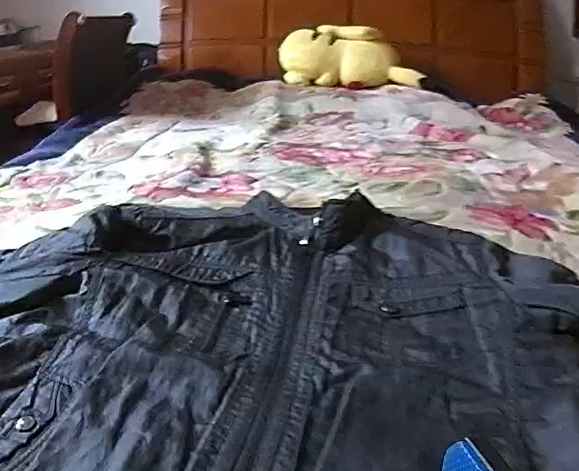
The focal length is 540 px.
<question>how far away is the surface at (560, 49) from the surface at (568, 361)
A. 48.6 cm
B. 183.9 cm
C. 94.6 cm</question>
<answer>B.</answer>
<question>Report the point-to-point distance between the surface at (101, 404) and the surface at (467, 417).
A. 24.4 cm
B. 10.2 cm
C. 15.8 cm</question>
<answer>A.</answer>
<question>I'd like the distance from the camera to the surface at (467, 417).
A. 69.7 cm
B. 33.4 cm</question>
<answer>B.</answer>
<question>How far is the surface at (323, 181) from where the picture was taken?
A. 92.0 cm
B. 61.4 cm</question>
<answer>A.</answer>
